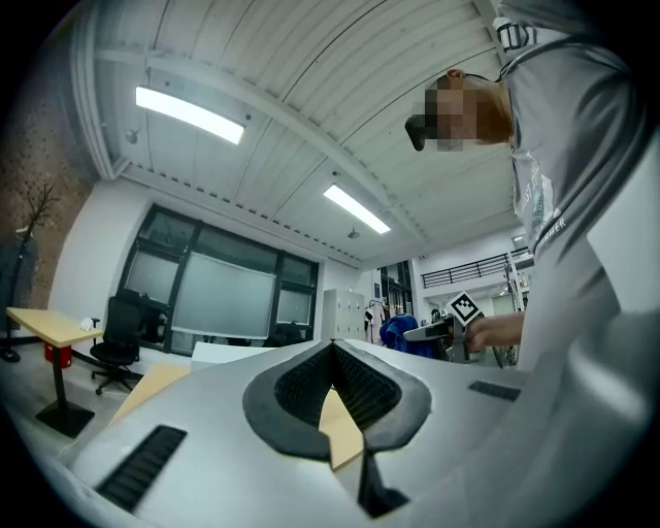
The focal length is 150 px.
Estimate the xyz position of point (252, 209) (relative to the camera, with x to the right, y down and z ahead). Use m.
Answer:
(-1.483, -0.990, 2.584)

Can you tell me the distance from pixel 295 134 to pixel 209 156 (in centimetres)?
121.9

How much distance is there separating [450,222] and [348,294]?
2574mm

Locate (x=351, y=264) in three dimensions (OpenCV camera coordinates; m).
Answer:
(0.505, 0.025, 4.277)

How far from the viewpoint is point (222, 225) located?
2.481 meters

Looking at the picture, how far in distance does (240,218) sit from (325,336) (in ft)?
9.129

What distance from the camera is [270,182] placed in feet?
6.579

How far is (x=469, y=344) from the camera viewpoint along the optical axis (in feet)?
0.841

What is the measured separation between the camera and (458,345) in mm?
262

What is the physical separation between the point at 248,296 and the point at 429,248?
3.933 m

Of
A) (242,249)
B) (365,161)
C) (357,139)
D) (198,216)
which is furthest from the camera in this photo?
(242,249)

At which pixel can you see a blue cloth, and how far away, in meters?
(395, 333), 0.337 meters

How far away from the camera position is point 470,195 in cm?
188.8

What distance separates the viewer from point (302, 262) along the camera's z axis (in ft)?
12.516

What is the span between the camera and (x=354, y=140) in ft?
4.731

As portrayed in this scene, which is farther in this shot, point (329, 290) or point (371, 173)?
point (329, 290)

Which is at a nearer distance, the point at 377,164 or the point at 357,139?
the point at 357,139

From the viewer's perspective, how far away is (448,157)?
1.430m
